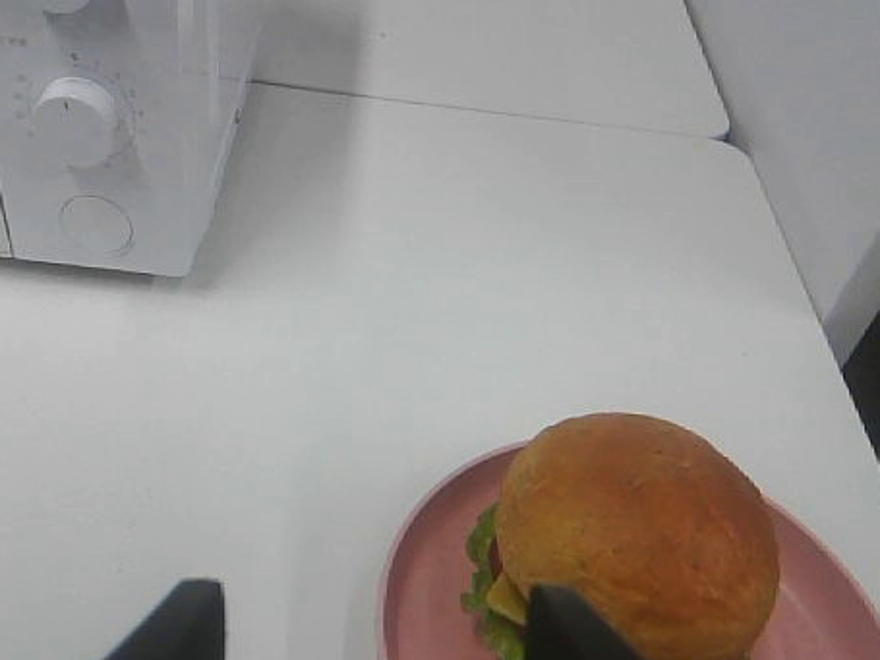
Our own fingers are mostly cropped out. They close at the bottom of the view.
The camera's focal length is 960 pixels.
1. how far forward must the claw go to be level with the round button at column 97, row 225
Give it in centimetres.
Roughly 39.1 centimetres.
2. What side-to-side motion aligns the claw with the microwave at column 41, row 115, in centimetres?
Left: 14.3 centimetres.
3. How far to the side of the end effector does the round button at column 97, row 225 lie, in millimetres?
Left: 136 millimetres.
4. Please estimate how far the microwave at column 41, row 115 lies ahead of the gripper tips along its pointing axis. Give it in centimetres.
Roughly 34.5 centimetres.
